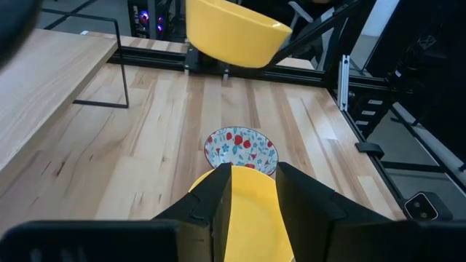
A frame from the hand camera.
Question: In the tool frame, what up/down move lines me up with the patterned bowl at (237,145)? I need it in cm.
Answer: The gripper should go 11.4cm down.

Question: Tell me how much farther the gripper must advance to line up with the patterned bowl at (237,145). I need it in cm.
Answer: Roughly 30.2cm ahead of the tips.

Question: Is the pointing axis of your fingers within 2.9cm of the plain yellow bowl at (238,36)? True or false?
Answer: false

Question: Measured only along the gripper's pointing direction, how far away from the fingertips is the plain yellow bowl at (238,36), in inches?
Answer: The plain yellow bowl at (238,36) is 5.2in ahead.

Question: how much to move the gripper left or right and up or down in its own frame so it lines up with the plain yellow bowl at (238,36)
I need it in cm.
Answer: It's 0.7cm left and 6.5cm up.

